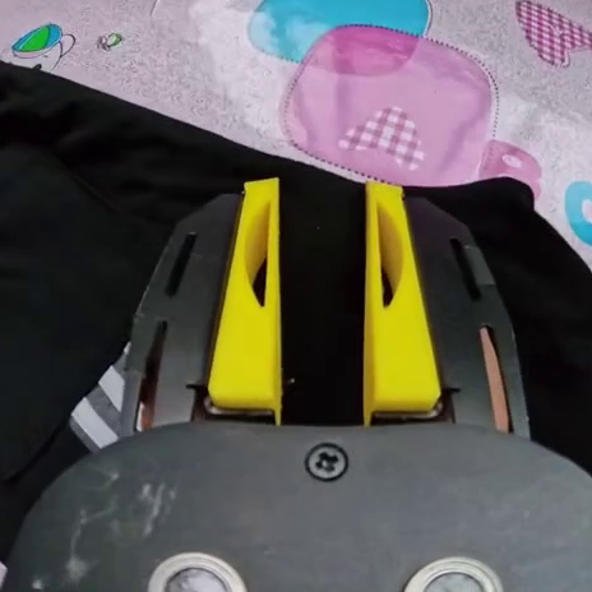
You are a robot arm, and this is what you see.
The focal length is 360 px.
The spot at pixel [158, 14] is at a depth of two hundred fifty-two millimetres.
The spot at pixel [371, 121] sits two hundred fifteen millimetres from the camera.
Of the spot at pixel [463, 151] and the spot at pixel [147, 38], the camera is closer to the spot at pixel [463, 151].
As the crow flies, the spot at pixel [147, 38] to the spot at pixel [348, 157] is two hundred seventeen millimetres.
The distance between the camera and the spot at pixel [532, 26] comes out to two hundred nineteen millimetres.
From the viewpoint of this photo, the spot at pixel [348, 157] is two hundred twelve millimetres away.
